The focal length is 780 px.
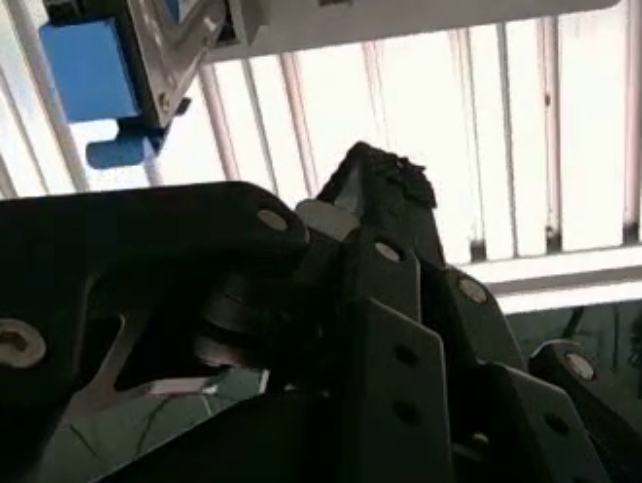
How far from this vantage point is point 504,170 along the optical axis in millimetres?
388

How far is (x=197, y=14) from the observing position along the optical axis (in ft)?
0.85

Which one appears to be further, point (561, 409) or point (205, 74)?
point (205, 74)

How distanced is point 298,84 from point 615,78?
15.0 centimetres

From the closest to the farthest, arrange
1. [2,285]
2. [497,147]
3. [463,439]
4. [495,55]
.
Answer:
[2,285] < [463,439] < [495,55] < [497,147]

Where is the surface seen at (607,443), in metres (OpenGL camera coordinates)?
(0.040, -0.028, -0.107)

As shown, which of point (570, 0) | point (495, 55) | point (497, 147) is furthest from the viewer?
point (497, 147)

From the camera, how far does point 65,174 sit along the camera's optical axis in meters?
0.40

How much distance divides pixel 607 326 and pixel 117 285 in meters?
1.48

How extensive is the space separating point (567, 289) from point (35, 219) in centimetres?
37.3

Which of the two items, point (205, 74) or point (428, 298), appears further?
point (205, 74)

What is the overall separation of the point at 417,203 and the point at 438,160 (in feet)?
0.78

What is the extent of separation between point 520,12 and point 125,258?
0.29 m

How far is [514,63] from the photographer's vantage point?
35.9 centimetres

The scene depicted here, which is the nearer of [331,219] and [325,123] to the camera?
[331,219]

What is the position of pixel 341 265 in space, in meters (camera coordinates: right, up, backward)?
(0.003, -0.004, -0.118)

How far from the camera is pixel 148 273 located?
9.5 cm

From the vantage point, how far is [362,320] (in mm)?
96

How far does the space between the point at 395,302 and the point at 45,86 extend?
0.32m

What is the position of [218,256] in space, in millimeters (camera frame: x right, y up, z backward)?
(-13, -2, -102)

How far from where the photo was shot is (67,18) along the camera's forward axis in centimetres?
20.0

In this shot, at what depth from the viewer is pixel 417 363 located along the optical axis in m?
0.09

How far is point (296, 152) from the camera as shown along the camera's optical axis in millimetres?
388
